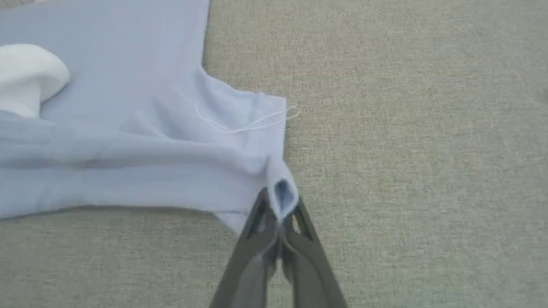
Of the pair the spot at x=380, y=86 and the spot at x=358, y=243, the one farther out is the spot at x=380, y=86.
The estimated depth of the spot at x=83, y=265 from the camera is 15.3 centimetres.
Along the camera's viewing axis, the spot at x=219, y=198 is 14.9 centimetres out.
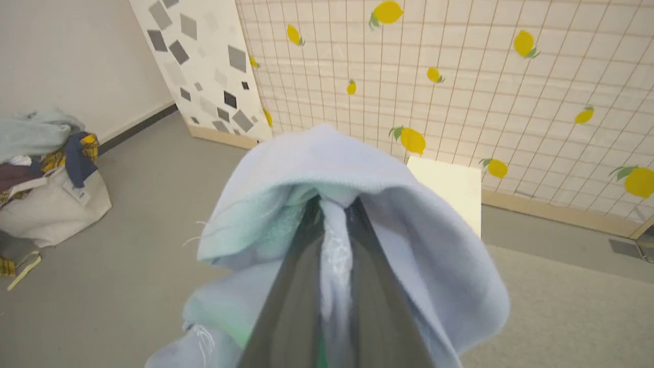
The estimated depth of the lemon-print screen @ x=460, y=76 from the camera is 63.2 centimetres.
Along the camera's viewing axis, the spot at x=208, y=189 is 101.6 centimetres out.
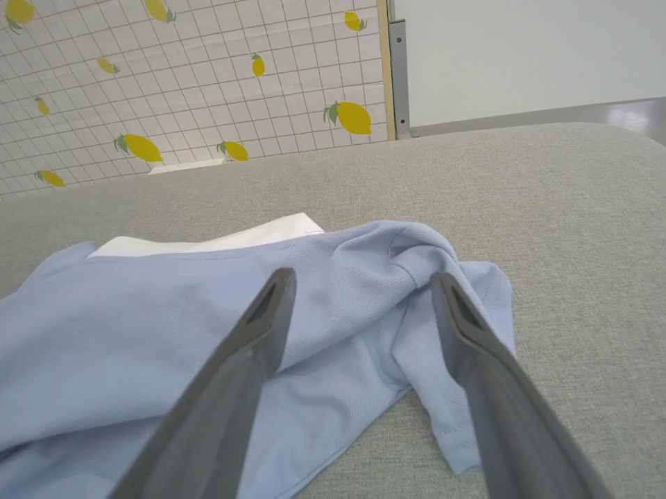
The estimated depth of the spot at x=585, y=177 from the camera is 30.3 centimetres.
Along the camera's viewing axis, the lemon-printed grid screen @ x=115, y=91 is 86.7 centimetres out.
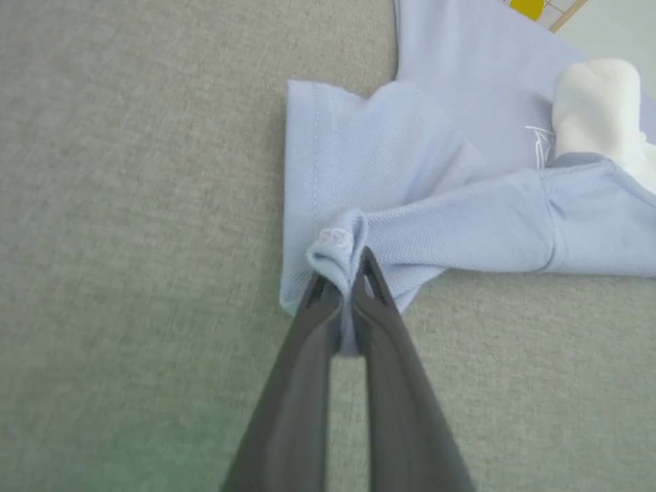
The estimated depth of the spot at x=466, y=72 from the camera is 19.6 centimetres.
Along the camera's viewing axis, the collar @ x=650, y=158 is 19.0 centimetres out.
